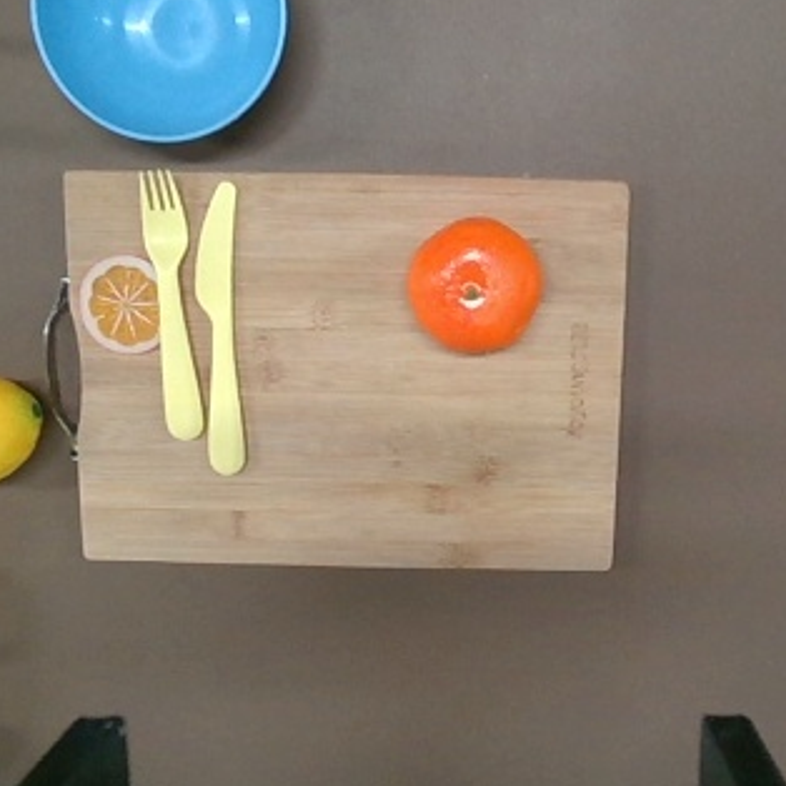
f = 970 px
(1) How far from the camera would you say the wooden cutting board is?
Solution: That's 58.9 centimetres.
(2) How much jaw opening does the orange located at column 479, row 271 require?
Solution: I'd estimate 7.2 centimetres.
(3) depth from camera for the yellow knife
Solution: It's 56.3 centimetres away.
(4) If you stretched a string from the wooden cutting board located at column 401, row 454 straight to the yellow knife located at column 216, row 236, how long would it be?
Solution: They're about 16.8 centimetres apart.
